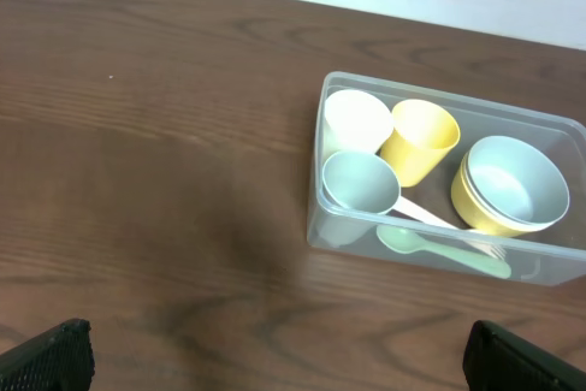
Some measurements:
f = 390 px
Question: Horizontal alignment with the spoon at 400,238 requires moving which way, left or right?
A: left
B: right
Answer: B

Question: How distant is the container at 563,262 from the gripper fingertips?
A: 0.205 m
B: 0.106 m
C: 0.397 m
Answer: C

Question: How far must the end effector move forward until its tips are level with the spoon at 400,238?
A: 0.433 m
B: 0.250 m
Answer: B

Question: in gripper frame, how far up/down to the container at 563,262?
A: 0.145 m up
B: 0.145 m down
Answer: B

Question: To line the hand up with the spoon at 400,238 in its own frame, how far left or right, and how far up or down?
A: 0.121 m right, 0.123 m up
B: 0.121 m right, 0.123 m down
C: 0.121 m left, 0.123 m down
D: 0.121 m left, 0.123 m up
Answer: B

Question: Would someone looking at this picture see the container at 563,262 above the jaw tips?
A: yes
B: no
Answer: A

